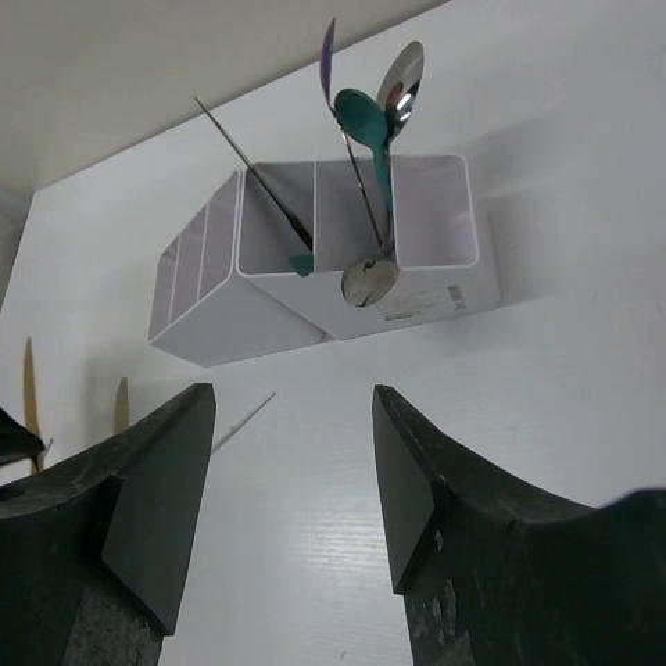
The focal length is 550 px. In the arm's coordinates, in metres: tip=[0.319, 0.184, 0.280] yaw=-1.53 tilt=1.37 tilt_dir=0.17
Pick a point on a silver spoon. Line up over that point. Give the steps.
Silver spoon: pixel (401, 77)
Where the gripper would land: (521, 513)
Offset right in the image ≈ -0.004 m
Offset up in the image ≈ 0.264 m
Image right, in the arm's axes = (cos(yaw), sin(yaw)) = (cos(-1.53), sin(-1.53)) = (0.041, -0.999)
Image up, in the arm's axes = (-sin(yaw), cos(yaw)) = (0.999, 0.041)
Move = offset right · image right + offset up · image up = -0.004 · (0.041, -0.999) + 0.264 · (0.999, 0.041) = (0.264, 0.015) m
Target = tip + move = (0.319, 0.184) + (0.264, 0.015) = (0.583, 0.199) m
Length of the move = √(0.264² + 0.015²) = 0.264 m
Lined up to begin with (within 0.02 m)? 0.264 ≥ 0.02, so no
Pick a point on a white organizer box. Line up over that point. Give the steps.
White organizer box: pixel (272, 299)
Where the gripper would land: (521, 513)
Offset right in the image ≈ -0.126 m
Offset up in the image ≈ 0.143 m
Image right, in the arm's axes = (cos(yaw), sin(yaw)) = (cos(-1.53), sin(-1.53)) = (0.041, -0.999)
Image up, in the arm's axes = (-sin(yaw), cos(yaw)) = (0.999, 0.041)
Move = offset right · image right + offset up · image up = -0.126 · (0.041, -0.999) + 0.143 · (0.999, 0.041) = (0.138, 0.132) m
Target = tip + move = (0.319, 0.184) + (0.138, 0.132) = (0.457, 0.316) m
Length of the move = √(0.138² + 0.132²) = 0.191 m
Lined up to begin with (within 0.02 m)? 0.191 ≥ 0.02, so no
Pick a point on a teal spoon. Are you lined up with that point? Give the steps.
Teal spoon: pixel (362, 118)
Where the gripper would land: (521, 513)
Offset right in the image ≈ -0.033 m
Offset up in the image ≈ 0.240 m
Image right, in the arm's axes = (cos(yaw), sin(yaw)) = (cos(-1.53), sin(-1.53)) = (0.041, -0.999)
Image up, in the arm's axes = (-sin(yaw), cos(yaw)) = (0.999, 0.041)
Move = offset right · image right + offset up · image up = -0.033 · (0.041, -0.999) + 0.240 · (0.999, 0.041) = (0.238, 0.043) m
Target = tip + move = (0.319, 0.184) + (0.238, 0.043) = (0.557, 0.227) m
Length of the move = √(0.238² + 0.043²) = 0.242 m
Lined up (within 0.02 m)? 0.242 ≥ 0.02, so no
